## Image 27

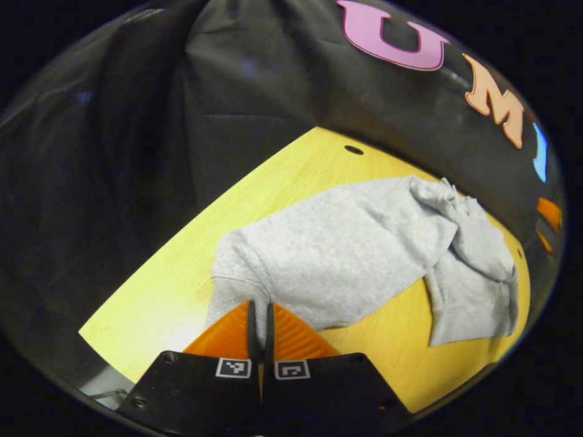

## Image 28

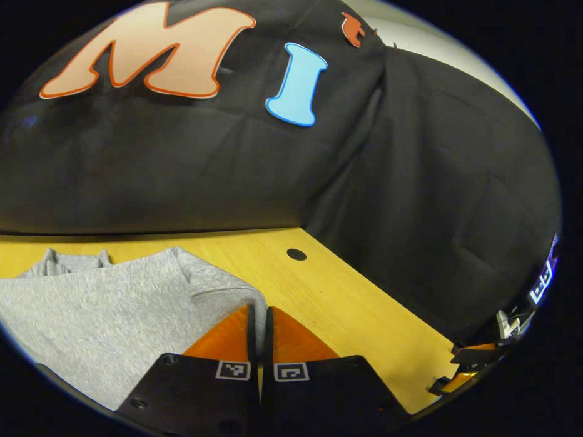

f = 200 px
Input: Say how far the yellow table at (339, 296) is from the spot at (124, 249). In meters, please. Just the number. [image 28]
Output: 0.442
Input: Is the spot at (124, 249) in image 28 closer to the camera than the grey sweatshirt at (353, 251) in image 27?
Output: No
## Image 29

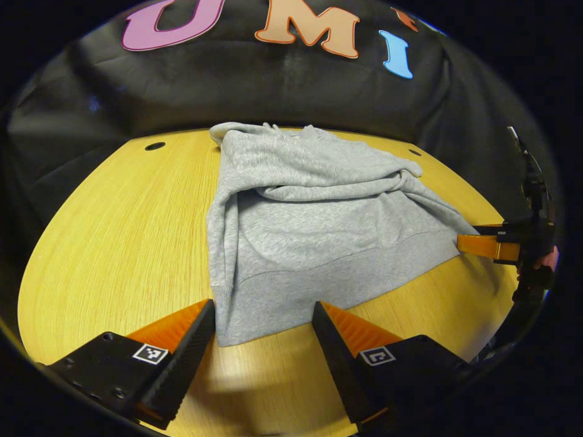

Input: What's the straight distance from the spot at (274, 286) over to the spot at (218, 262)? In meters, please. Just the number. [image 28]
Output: 0.119
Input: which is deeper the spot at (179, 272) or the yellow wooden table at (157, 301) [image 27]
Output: spot at (179, 272)
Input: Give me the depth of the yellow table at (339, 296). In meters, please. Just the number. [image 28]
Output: 0.381
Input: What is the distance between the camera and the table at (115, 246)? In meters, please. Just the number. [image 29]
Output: 0.148
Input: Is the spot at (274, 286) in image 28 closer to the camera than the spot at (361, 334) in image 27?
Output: No
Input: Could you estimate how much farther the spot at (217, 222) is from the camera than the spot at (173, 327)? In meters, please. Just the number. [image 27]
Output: 0.099
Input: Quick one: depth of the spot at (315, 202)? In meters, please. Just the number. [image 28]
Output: 0.604
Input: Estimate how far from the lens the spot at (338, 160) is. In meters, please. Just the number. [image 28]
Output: 0.579
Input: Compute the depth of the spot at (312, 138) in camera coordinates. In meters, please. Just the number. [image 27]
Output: 0.489
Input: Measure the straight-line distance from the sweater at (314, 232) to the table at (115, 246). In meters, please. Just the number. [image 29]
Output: 0.211
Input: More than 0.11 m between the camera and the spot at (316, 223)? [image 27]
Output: Yes
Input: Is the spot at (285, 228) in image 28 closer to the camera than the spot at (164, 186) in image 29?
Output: No
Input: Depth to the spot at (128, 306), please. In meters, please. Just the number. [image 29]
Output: 0.107
